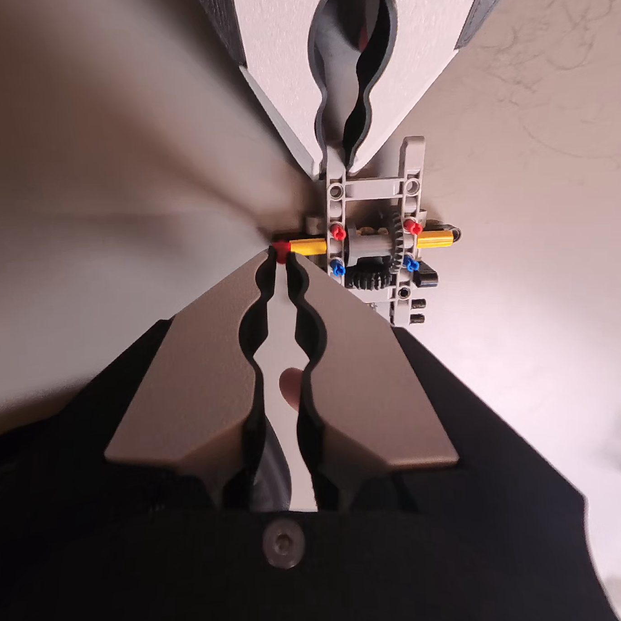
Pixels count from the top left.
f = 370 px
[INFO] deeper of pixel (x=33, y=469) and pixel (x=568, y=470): pixel (x=568, y=470)
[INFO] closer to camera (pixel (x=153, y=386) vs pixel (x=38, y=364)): pixel (x=153, y=386)
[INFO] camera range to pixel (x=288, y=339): 0.197 m
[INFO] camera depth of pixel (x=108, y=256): 0.162 m
